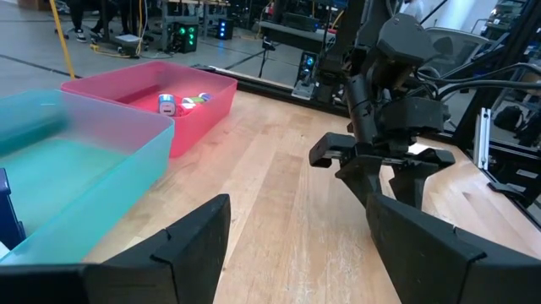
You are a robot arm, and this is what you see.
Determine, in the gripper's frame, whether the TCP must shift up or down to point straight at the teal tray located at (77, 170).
down
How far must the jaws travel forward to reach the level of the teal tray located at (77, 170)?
21.1cm
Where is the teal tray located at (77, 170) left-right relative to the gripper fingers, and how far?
25.2cm to the left
